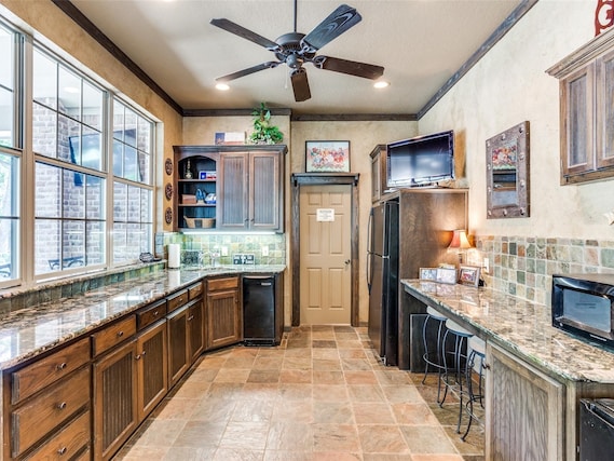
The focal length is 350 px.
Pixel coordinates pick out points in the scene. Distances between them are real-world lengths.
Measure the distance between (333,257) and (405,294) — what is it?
5.71 feet

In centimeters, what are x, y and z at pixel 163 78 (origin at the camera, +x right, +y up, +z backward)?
(-153, 162, -368)

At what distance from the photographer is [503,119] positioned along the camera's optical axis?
9.13 ft

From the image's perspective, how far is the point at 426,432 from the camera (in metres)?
2.42

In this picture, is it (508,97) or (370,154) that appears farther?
(370,154)

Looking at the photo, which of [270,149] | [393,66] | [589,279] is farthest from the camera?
[270,149]

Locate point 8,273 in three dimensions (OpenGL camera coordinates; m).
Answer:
(-1.85, -0.27, -2.13)

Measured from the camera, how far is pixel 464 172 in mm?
3507

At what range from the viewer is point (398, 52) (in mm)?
3173

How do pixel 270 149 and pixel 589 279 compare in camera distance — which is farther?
pixel 270 149

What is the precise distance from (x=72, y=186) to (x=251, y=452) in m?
2.40

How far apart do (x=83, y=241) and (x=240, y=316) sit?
182 centimetres

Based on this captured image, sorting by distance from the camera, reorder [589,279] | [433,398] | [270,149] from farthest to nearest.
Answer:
[270,149] → [433,398] → [589,279]

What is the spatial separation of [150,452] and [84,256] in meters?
1.63

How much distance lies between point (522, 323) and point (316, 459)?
146cm

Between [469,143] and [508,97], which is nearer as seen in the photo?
[508,97]

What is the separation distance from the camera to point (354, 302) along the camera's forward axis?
4.95 metres

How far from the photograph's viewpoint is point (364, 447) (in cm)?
225

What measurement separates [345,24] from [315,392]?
2.75 m

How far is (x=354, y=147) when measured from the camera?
16.1 feet

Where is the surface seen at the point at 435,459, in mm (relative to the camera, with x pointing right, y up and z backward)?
(789, -1407, -2139)

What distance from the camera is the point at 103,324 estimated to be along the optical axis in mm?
1912

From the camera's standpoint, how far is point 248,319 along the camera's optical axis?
4.04 m
